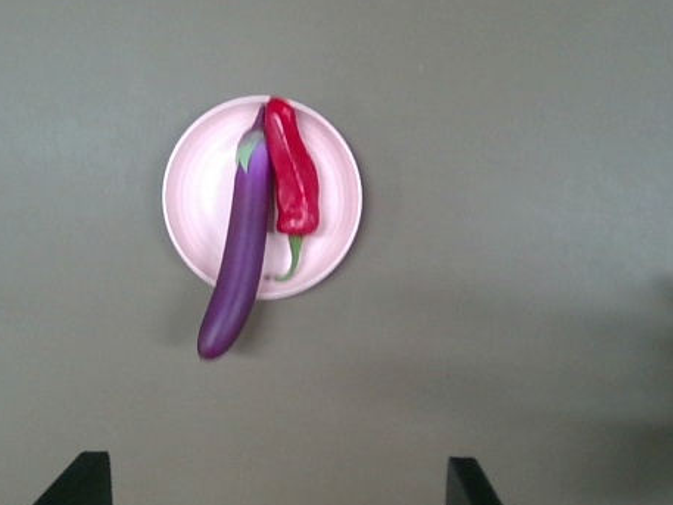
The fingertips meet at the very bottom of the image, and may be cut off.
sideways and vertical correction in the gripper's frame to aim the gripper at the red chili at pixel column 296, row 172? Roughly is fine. 1 centimeter to the left; 13 centimeters up
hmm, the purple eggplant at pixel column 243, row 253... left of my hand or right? left
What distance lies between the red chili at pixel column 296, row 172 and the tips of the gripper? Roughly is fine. 42 centimeters
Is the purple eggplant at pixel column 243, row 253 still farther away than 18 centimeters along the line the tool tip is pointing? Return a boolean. true
